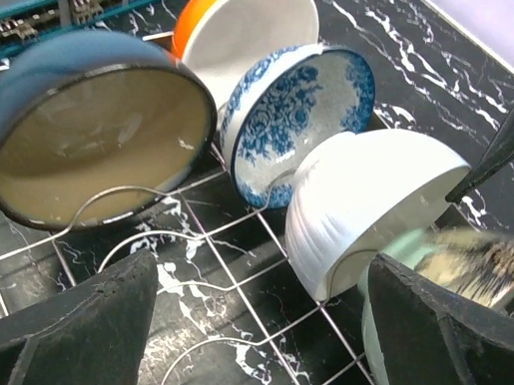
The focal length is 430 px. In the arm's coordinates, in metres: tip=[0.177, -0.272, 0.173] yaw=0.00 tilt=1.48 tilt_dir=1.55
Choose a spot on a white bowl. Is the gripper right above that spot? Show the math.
White bowl: at (374, 181)
Where the gripper would land: (198, 371)
Offset right in the picture: about 0.063 m
Offset up in the picture: about 0.065 m
Picture right, in the arm's axes = (cos(yaw), sin(yaw)) = (cos(0.00), sin(0.00)) = (1.000, 0.000)
Picture up, in the arm's axes = (-sin(yaw), cos(yaw)) = (0.000, 1.000)
Move = offset right * picture right + offset up * picture up = 0.063 * (1.000, 0.000) + 0.065 * (0.000, 1.000) = (0.063, 0.065) m
New position = tip + move = (0.177, -0.272) + (0.063, 0.065) = (0.240, -0.207) m
Length of the move = sqrt(0.063^2 + 0.065^2) = 0.091 m
Lined up (within 0.02 m)? 0.091 >= 0.02, so no
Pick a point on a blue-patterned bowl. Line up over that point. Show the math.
Blue-patterned bowl: at (303, 95)
Where the gripper would land: (198, 371)
Offset right in the picture: about 0.049 m
Offset up in the picture: about 0.182 m
Picture right, in the arm's axes = (cos(yaw), sin(yaw)) = (cos(0.00), sin(0.00)) = (1.000, 0.000)
Picture up, in the arm's axes = (-sin(yaw), cos(yaw)) = (0.000, 1.000)
Move = offset right * picture right + offset up * picture up = 0.049 * (1.000, 0.000) + 0.182 * (0.000, 1.000) = (0.049, 0.182) m
New position = tip + move = (0.177, -0.272) + (0.049, 0.182) = (0.226, -0.090) m
Length of the move = sqrt(0.049^2 + 0.182^2) = 0.188 m
Lined up before moving (within 0.02 m)? 0.188 >= 0.02, so no
